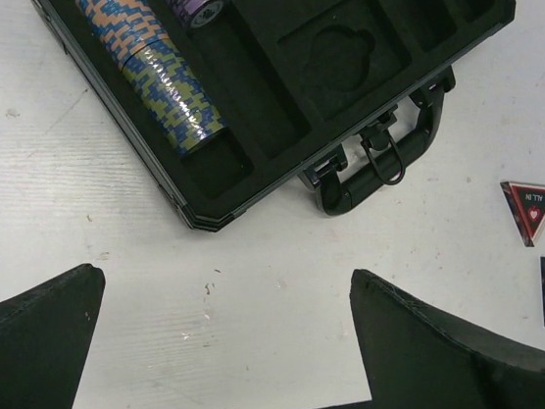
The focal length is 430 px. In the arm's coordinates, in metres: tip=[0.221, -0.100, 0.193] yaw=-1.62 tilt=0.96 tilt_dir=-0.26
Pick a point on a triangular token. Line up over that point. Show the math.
Triangular token: at (530, 198)
Going straight down, the gripper lands at: (166, 259)
Gap right in the picture ≈ 0.354 m
Gap up in the picture ≈ 0.058 m
Picture right, in the arm's axes = (cos(yaw), sin(yaw)) = (cos(-1.62), sin(-1.62)) = (-0.049, -0.999)
Picture up, in the arm's axes = (-sin(yaw), cos(yaw)) = (0.999, -0.049)
Move = gap right * picture right + gap up * picture up = 0.354 * (-0.049, -0.999) + 0.058 * (0.999, -0.049) = (0.041, -0.356) m
Target = tip + move = (0.221, -0.100) + (0.041, -0.356) = (0.262, -0.456) m
Length of the move = sqrt(0.041^2 + (-0.356)^2) = 0.358 m
Lined up to begin with (within 0.02 m)? 0.358 >= 0.02, so no
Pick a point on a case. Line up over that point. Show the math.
Case: at (309, 58)
Going straight down, the gripper lands at: (166, 259)
Gap right in the picture ≈ 0.100 m
Gap up in the picture ≈ 0.151 m
Picture right, in the arm's axes = (cos(yaw), sin(yaw)) = (cos(-1.62), sin(-1.62)) = (-0.049, -0.999)
Picture up, in the arm's axes = (-sin(yaw), cos(yaw)) = (0.999, -0.049)
Move = gap right * picture right + gap up * picture up = 0.100 * (-0.049, -0.999) + 0.151 * (0.999, -0.049) = (0.146, -0.107) m
Target = tip + move = (0.221, -0.100) + (0.146, -0.107) = (0.367, -0.207) m
Length of the move = sqrt(0.146^2 + (-0.107)^2) = 0.181 m
Lined up to begin with (within 0.02 m)? 0.181 >= 0.02, so no
